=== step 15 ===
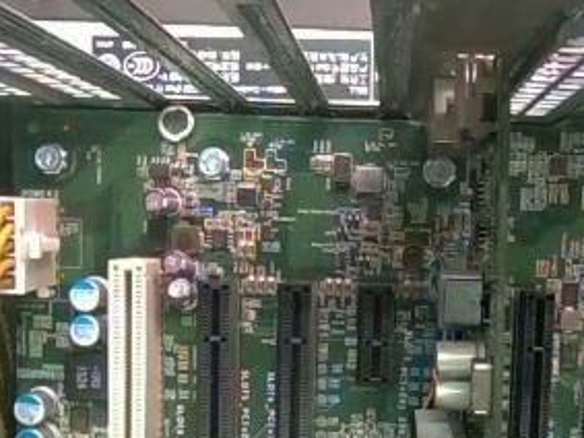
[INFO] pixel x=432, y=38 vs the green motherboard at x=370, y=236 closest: pixel x=432, y=38
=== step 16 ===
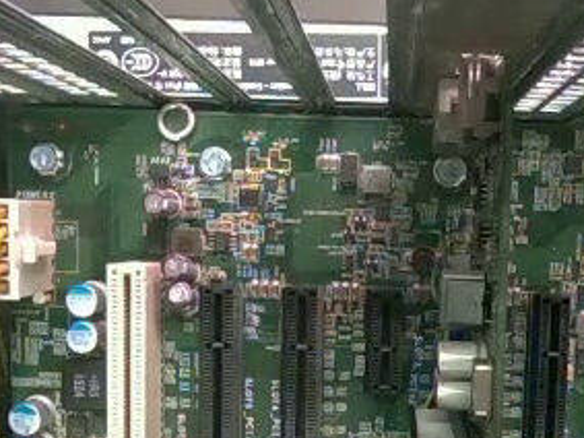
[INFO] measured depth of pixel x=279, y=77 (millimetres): 168
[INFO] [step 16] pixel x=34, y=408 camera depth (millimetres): 206
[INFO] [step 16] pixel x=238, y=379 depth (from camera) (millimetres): 207
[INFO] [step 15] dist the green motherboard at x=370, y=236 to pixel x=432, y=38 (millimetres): 90
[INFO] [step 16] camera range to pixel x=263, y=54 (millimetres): 151
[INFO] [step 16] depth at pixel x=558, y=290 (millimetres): 198
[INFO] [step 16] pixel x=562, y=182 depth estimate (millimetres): 199
